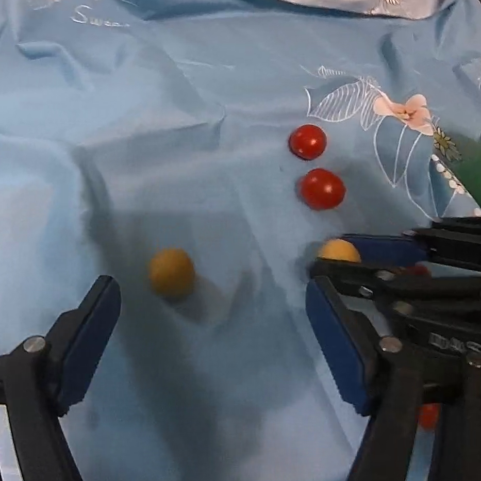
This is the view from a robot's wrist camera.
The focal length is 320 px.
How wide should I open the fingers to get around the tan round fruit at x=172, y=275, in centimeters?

About 2.4 centimeters.

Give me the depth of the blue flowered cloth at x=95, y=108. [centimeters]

It's roughly 22.3 centimeters from the lens.

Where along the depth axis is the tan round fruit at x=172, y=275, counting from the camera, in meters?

It's roughly 0.158 meters from the lens.

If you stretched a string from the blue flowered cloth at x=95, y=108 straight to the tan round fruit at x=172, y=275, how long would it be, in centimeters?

Roughly 14.6 centimeters.

